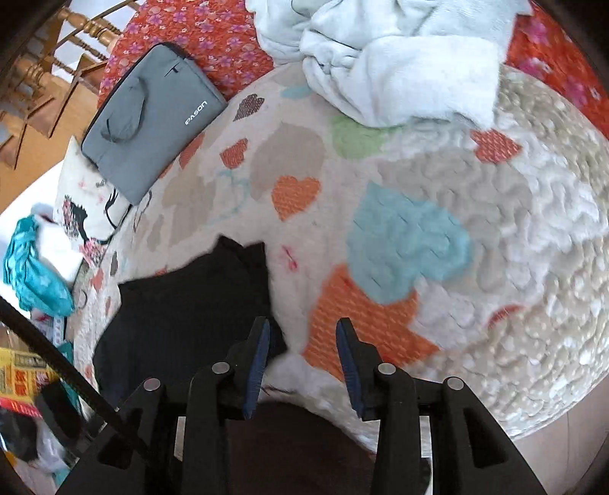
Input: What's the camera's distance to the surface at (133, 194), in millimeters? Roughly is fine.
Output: The camera is 504 mm from the surface at (133, 194).
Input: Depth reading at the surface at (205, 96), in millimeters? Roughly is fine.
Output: The camera is 388 mm from the surface at (205, 96).
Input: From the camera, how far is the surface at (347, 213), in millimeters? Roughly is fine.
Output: Close to 196 mm.
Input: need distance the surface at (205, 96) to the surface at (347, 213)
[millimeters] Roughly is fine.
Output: 446 mm
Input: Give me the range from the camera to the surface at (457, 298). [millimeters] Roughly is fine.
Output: It's about 130 mm away.
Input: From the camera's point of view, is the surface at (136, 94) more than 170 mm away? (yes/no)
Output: Yes
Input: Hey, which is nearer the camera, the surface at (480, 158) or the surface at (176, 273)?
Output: the surface at (480, 158)
